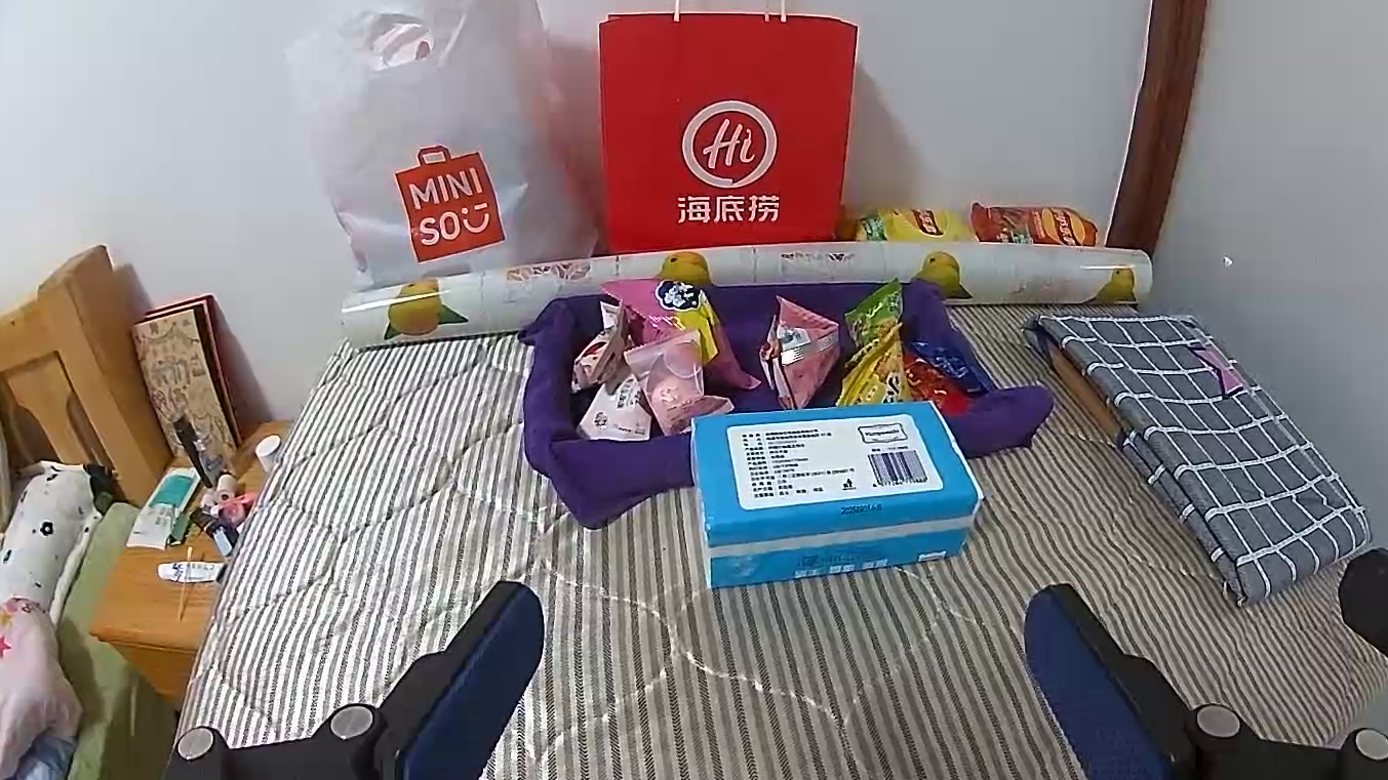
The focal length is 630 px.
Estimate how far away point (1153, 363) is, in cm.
53.0
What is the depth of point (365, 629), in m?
0.295
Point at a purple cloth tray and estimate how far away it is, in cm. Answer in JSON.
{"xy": [591, 467], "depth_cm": 37.8}
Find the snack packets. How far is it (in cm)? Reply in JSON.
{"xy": [802, 358], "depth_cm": 46.5}
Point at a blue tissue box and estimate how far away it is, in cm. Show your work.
Location: (832, 483)
Endpoints: (700, 505), (971, 471)
Apparent span = sqrt((971 - 700)^2 + (505 - 471)^2) = 273 px
Real span ≈ 15.6 cm
Depth = focal length * real span / apparent span = 630 * 15.6 / 273 = 36.0 cm
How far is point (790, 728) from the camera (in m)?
0.286
